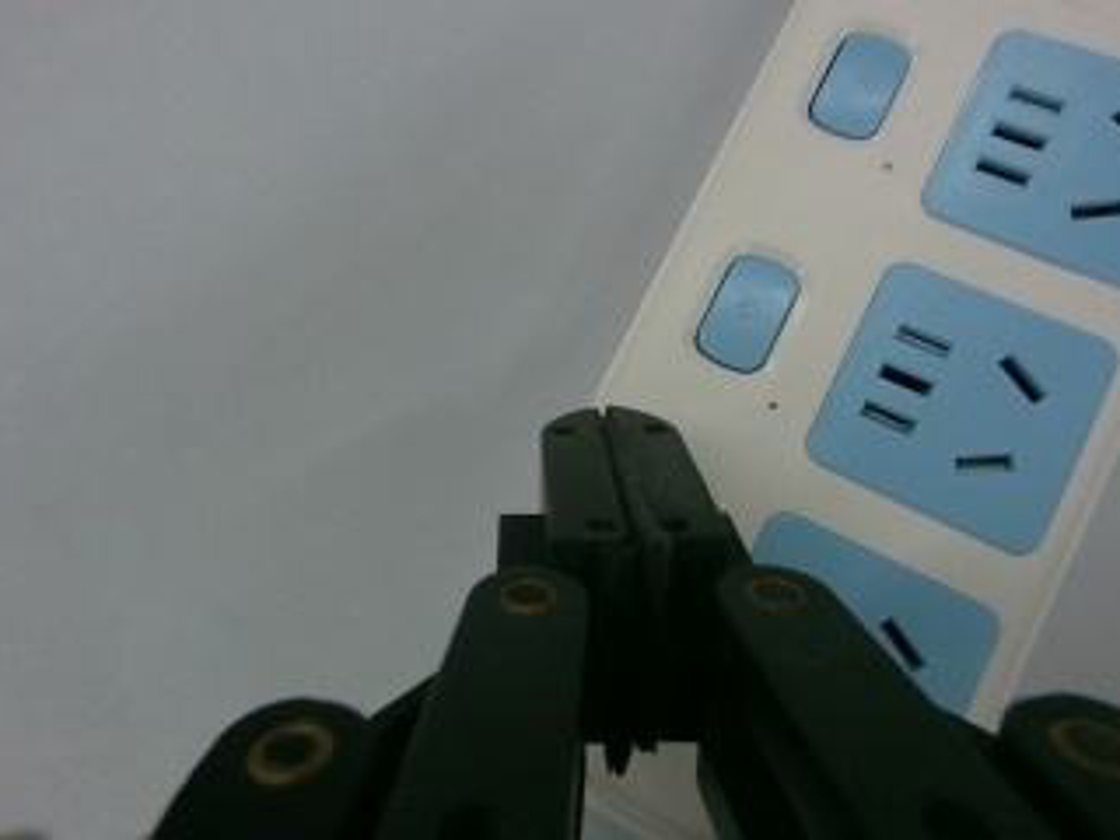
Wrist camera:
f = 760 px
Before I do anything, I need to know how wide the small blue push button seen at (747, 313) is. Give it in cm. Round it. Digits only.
1
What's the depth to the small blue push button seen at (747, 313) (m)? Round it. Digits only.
0.12
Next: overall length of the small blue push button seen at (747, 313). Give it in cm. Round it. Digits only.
2
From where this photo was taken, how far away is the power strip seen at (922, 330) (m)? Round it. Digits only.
0.11
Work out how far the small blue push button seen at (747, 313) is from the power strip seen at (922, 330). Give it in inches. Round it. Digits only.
1
